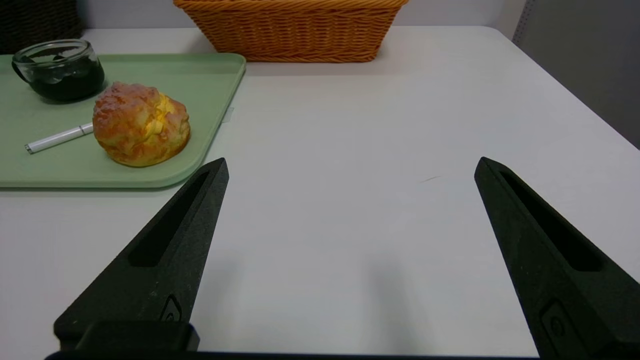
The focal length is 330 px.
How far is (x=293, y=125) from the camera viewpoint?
0.34 meters

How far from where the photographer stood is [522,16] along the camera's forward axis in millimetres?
578

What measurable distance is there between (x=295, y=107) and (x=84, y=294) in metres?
0.32

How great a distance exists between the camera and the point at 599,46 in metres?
0.58

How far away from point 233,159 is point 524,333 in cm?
24.8

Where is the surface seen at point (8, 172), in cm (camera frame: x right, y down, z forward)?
(-27.4, -0.9, 28.1)

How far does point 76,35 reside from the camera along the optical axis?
1.778 feet

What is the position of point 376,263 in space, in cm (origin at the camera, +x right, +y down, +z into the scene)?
(3.5, 5.3, 21.3)

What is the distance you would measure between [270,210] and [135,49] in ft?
1.40

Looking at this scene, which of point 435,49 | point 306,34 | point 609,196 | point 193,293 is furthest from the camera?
point 435,49

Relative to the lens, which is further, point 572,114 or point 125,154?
point 572,114

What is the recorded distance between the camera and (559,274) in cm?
7.1

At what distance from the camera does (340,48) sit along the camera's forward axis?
17.26 inches

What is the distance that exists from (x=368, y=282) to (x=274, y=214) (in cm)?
8.7

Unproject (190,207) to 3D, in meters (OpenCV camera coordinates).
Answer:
(-0.037, 0.007, 0.091)

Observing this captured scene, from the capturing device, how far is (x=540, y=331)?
0.08m

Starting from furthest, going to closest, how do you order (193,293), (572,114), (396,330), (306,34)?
(306,34)
(572,114)
(396,330)
(193,293)

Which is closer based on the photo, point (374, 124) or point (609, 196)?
point (609, 196)

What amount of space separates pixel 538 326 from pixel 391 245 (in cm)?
14.4

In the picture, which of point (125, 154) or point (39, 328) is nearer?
point (39, 328)

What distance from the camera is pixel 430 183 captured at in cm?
26.9

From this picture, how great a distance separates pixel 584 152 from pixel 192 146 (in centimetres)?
36.7

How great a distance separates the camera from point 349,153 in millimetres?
300
